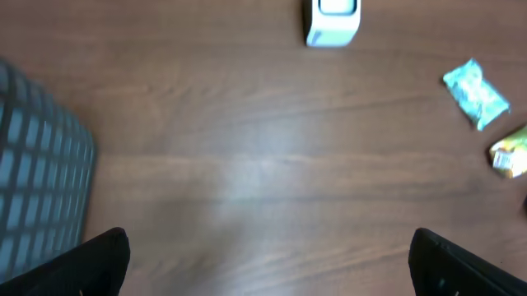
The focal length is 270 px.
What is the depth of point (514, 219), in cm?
51.8
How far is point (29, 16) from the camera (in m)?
0.449
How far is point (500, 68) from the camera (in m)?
0.577
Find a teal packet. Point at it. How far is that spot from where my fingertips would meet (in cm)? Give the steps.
Where the fingertips would meet: at (262, 243), depth ≈ 9.5 cm
Teal packet: at (483, 104), depth ≈ 52.0 cm
Forward = object depth - fingertip depth = 52.0 - 9.5 = 42.5 cm
Right of the fingertips ≈ 43.2 cm
Down from the fingertips ≈ -12.2 cm
Straight-line distance = √(forward² + right² + down²) = √(42.5² + 43.2² + (-12.2)²) = 61.8 cm
